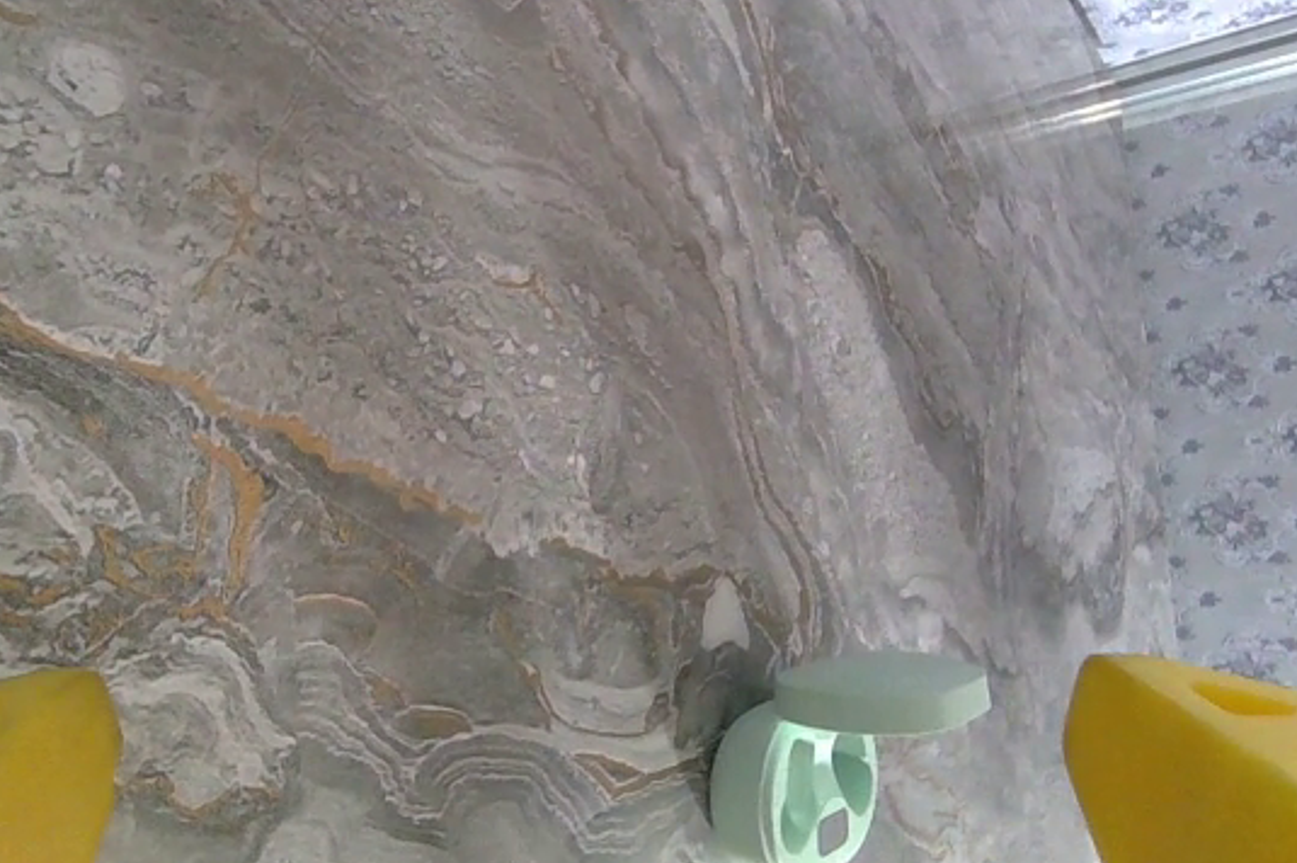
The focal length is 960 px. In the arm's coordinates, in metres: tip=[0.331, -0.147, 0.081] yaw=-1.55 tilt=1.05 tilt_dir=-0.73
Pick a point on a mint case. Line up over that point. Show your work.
Mint case: pixel (793, 801)
Going straight down, the gripper lands at: (223, 673)
Offset right in the picture ≈ 0.136 m
Offset up in the picture ≈ -0.035 m
Picture right, in the arm's axes = (cos(yaw), sin(yaw)) = (cos(-1.55), sin(-1.55)) = (0.021, -1.000)
Picture up, in the arm's axes = (-sin(yaw), cos(yaw)) = (1.000, 0.021)
Move = offset right × picture right + offset up × picture up = 0.136 × (0.021, -1.000) + (-0.035) × (1.000, 0.021) = (-0.032, -0.137) m
New position = tip + move = (0.331, -0.147) + (-0.032, -0.137) = (0.299, -0.284) m
Distance to move = √((-0.032)² + (-0.137)²) = 0.141 m
Lined up to begin with (within 0.02 m)? 0.141 ≥ 0.02, so no
